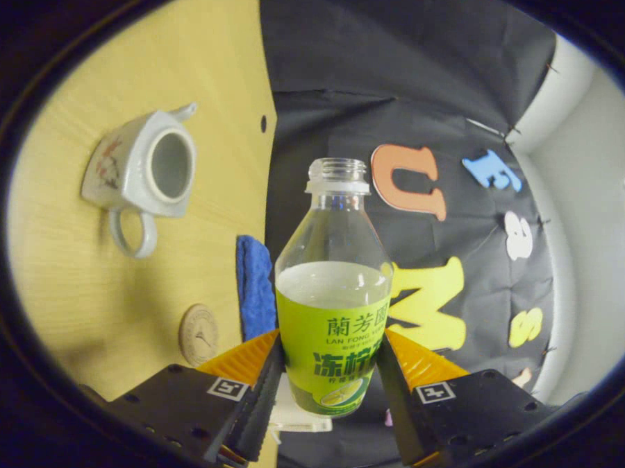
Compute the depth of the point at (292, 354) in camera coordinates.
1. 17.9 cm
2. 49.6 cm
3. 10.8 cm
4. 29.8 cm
3
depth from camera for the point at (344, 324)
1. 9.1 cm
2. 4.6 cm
1
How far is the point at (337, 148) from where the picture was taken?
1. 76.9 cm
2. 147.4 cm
1
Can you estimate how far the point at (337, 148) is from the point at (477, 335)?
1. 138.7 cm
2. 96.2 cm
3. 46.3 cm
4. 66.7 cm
2
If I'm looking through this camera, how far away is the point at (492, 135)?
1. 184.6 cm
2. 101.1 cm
2
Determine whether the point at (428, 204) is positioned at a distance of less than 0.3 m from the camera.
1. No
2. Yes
1
